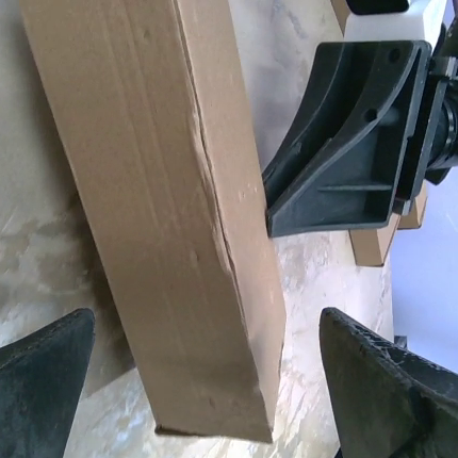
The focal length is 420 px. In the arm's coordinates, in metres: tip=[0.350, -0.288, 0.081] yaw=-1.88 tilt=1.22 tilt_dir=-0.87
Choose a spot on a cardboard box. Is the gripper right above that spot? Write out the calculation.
Cardboard box: at (140, 64)
Going straight down, the gripper lands at: (205, 318)
Offset right in the image ~ -0.037 m
Offset up in the image ~ 0.076 m
Image right, in the arm's axes = (cos(yaw), sin(yaw)) = (cos(-1.88), sin(-1.88)) = (-0.304, -0.953)
Image up, in the arm's axes = (-sin(yaw), cos(yaw)) = (0.953, -0.304)
Move = offset right * image right + offset up * image up = -0.037 * (-0.304, -0.953) + 0.076 * (0.953, -0.304) = (0.084, 0.012) m
New position = tip + move = (0.350, -0.288) + (0.084, 0.012) = (0.434, -0.276) m
Length of the move = sqrt(0.084**2 + 0.012**2) = 0.085 m
Lined up (within 0.02 m)? 0.085 >= 0.02, so no
